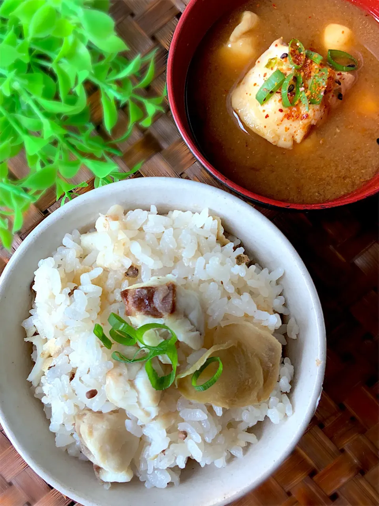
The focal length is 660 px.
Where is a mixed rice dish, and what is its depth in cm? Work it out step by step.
Position in the image: (158, 344)
Endpoints: (121, 207), (178, 482)
Span in pixels = sqrt((178 - 121)**2 + (482 - 207)**2) = 281 px
Physical span ~ 10.0 cm
Depth = focal length * physical span / span in pixels = 660 * 10.0 / 281 = 23.5 cm
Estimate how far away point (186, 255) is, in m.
0.244
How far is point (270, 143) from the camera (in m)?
0.267
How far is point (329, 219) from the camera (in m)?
0.282
